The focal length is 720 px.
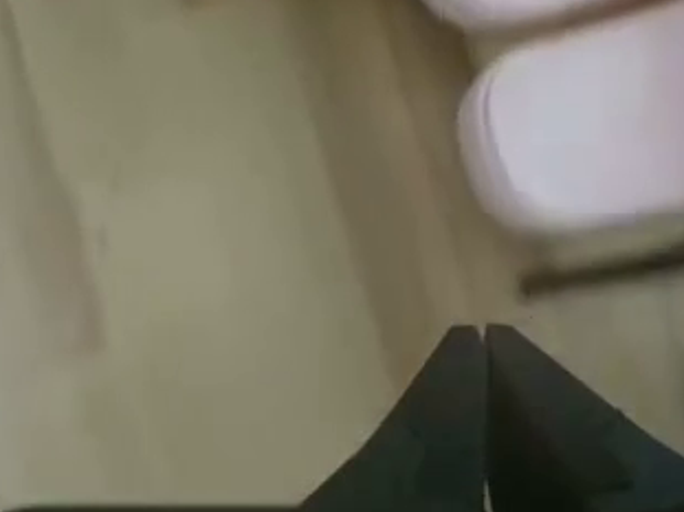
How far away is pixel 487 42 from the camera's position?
30.8 cm

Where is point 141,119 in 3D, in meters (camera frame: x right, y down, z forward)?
(-0.088, -0.061, 0.326)

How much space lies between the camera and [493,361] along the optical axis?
0.090 metres

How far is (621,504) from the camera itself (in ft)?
0.186

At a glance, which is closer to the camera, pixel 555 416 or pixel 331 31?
pixel 555 416

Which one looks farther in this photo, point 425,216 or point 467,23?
point 425,216

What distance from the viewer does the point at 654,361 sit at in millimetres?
351

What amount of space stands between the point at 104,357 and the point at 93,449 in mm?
37

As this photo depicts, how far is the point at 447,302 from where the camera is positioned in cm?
33.7

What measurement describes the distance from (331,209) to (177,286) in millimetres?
76

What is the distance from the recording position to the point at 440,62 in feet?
1.153

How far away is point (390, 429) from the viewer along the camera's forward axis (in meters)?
0.072

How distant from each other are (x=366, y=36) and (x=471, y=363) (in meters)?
0.286

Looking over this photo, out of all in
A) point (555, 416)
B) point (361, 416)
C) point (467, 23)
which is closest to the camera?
point (555, 416)

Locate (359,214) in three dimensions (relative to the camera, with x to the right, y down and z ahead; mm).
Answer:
(9, -20, 336)

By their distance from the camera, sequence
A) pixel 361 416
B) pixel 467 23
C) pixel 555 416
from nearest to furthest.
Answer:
pixel 555 416, pixel 467 23, pixel 361 416

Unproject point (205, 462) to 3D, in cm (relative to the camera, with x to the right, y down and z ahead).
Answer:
(-5.6, 8.7, 31.3)

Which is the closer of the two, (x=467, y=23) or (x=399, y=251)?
(x=467, y=23)

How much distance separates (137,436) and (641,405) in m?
0.238

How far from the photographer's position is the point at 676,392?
0.351 metres

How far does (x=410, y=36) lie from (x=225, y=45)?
0.296 feet

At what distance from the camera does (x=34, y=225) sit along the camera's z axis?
315 mm
